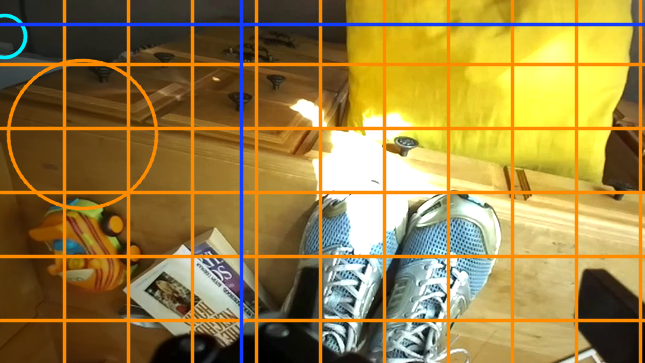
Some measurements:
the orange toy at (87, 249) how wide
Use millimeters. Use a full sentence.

The orange toy at (87, 249) measures 103 mm across.

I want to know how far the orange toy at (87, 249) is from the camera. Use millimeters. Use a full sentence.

The distance between the lens and the orange toy at (87, 249) is 559 mm.

